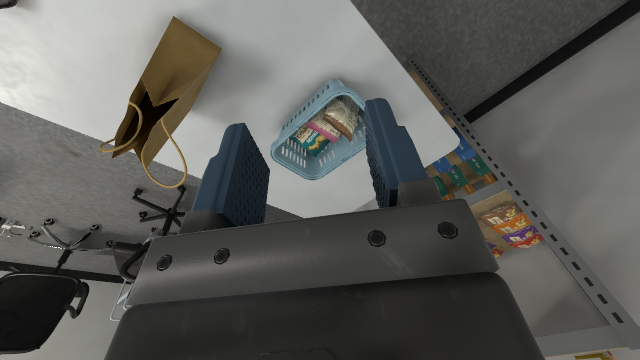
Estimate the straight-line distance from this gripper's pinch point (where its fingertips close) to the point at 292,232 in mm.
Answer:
72

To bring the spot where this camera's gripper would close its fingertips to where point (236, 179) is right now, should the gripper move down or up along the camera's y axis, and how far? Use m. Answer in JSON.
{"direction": "down", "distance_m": 0.022}

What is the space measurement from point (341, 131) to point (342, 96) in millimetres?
86

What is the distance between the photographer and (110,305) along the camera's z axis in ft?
9.659

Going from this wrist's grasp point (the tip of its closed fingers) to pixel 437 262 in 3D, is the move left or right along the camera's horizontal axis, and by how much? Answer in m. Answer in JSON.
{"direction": "right", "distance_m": 0.033}

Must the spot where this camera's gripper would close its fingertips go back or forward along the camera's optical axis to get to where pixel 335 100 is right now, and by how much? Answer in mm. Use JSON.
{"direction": "forward", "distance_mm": 454}

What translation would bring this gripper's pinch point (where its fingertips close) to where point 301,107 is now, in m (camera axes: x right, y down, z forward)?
(-0.046, -0.178, 0.526)

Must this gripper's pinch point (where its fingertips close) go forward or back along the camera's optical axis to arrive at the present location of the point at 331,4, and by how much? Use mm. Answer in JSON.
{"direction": "forward", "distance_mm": 361}

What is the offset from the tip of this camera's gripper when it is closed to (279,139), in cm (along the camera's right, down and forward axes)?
(-9.7, -8.0, 46.7)

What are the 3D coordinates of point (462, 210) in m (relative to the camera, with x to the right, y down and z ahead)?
(0.038, 0.008, 0.063)

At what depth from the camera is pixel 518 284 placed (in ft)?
3.842

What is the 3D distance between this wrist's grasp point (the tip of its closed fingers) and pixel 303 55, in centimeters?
51.1

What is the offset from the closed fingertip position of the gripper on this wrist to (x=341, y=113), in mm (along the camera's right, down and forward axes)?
(58, -142, 456)

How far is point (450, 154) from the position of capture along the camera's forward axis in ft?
4.063

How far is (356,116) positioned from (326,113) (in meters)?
0.094

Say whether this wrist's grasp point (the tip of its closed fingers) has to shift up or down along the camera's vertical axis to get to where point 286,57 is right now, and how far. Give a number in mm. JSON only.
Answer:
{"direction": "up", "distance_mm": 266}

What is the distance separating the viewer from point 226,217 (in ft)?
0.291

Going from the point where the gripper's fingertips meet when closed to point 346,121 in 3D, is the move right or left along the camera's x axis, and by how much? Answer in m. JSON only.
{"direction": "right", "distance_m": 0.071}

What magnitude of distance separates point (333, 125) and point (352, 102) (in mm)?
97

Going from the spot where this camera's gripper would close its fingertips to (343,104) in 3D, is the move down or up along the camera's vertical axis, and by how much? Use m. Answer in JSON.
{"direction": "up", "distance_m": 0.165}
